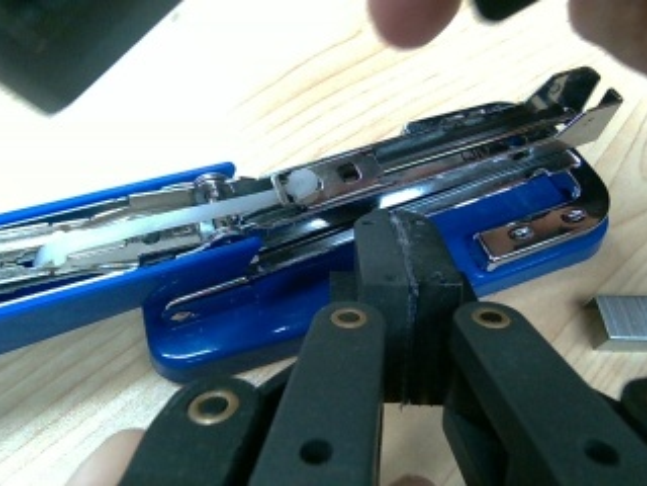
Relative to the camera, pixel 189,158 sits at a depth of 14.9 centimetres.
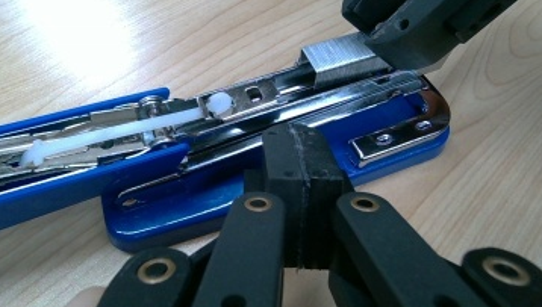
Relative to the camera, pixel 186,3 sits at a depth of 18.1 centimetres.
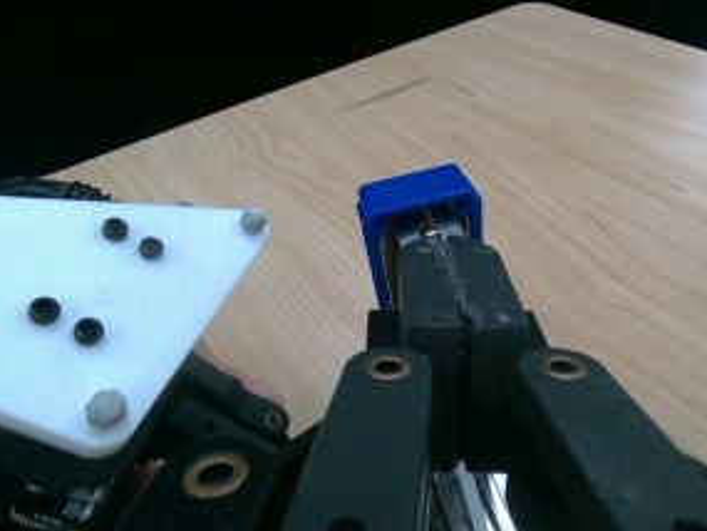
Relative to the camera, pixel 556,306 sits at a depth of 25.1 centimetres.
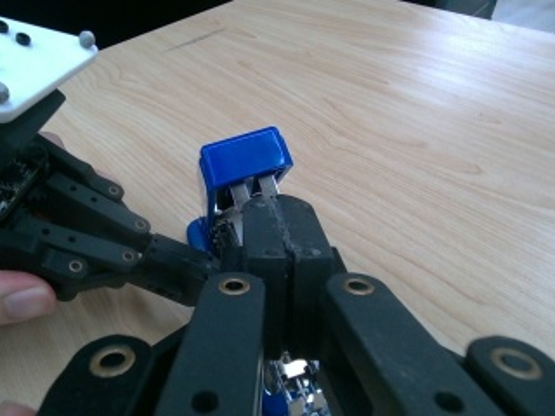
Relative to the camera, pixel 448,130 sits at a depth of 29.8 centimetres.
